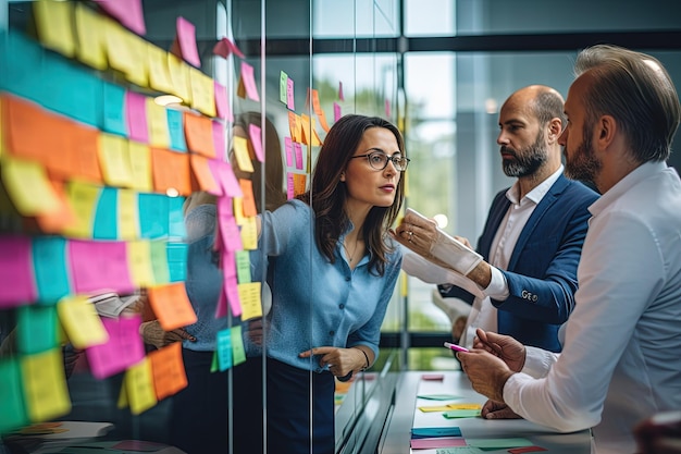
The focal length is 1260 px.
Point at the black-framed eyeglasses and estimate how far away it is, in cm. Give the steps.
Pixel: (384, 159)
Edges: (351, 157), (408, 163)
Size in the image = √((408 − 351)² + (163 − 157)²) = 57 px
True size ≈ 13.3 cm
Distance = focal length × true size ÷ size in the image = 1260 × 13.3 ÷ 57 = 294.0 cm
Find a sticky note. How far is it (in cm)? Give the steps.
Pixel: (45, 385)
Edges: (42, 352), (48, 419)
Size in the image = √((48 − 42)² + (419 − 352)²) = 67 px
True size ≈ 7.6 cm
Distance = focal length × true size ÷ size in the image = 1260 × 7.6 ÷ 67 = 142.9 cm
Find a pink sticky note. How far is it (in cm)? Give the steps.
Pixel: (116, 347)
Edges: (95, 377), (139, 316)
Size in the image = √((139 − 95)² + (377 − 316)²) = 75 px
True size ≈ 9.2 cm
Distance = focal length × true size ÷ size in the image = 1260 × 9.2 ÷ 75 = 154.6 cm
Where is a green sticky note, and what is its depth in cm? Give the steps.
Pixel: (50, 268)
Edges: (48, 236), (53, 303)
Size in the image = √((53 − 48)² + (303 − 236)²) = 67 px
True size ≈ 7.5 cm
Distance = focal length × true size ÷ size in the image = 1260 × 7.5 ÷ 67 = 141.0 cm
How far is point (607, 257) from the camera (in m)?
2.058
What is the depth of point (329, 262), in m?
2.672
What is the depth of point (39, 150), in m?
1.377
